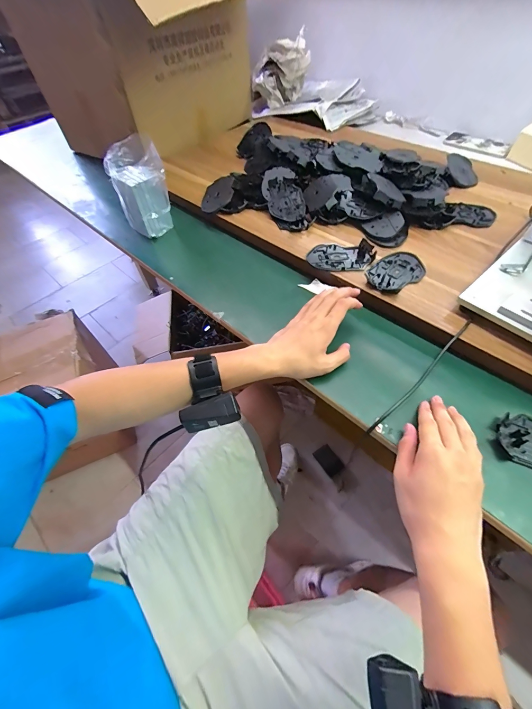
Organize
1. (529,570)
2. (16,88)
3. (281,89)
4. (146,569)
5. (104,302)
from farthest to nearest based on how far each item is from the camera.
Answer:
(16,88), (104,302), (281,89), (529,570), (146,569)

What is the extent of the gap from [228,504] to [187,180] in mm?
691

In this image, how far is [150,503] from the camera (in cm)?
47.1

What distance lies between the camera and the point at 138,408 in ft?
1.215

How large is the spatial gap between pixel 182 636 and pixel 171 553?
91mm

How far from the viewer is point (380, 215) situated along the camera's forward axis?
0.573 meters

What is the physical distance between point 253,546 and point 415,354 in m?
0.391

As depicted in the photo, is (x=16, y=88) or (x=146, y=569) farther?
(x=16, y=88)

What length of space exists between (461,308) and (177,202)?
60.6 centimetres

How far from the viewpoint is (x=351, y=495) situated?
995mm

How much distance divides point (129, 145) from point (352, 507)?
43.87 inches

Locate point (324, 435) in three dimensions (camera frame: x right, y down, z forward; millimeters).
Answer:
(223, 310, 1141)

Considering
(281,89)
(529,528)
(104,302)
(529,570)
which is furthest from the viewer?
(104,302)

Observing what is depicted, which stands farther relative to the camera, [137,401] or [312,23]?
[312,23]

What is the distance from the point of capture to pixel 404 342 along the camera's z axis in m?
0.457

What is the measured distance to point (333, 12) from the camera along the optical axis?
1.090m

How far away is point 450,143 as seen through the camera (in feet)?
2.900

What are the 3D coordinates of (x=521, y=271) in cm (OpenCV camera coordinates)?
(39.2, -12.8, 45.9)

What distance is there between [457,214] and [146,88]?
823 mm

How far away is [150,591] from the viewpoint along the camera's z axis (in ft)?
1.277

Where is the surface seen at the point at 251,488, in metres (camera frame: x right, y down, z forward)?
(-0.026, 0.237, 0.526)

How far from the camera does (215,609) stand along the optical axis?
38.8 cm
